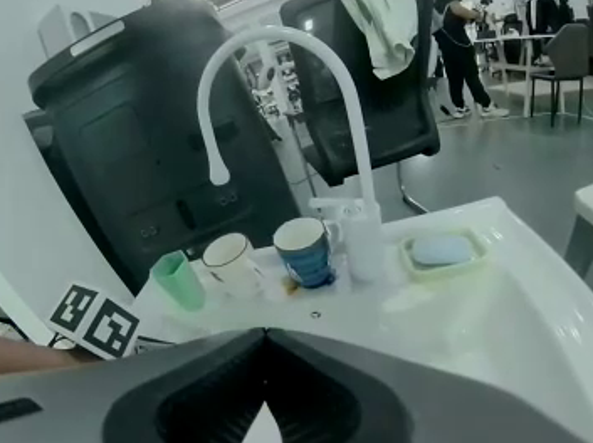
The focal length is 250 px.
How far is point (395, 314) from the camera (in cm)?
28.5
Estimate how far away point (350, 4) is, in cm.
53.5
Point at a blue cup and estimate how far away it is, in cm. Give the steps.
Location: (301, 240)
Edges: (283, 260), (329, 245)
Size in the image = sqrt((329 - 283)**2 + (260 - 245)**2) = 48 px
True size ~ 6.6 cm
Distance = focal length * true size / size in the image = 250 * 6.6 / 48 = 34.4 cm
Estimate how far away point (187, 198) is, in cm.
62.7
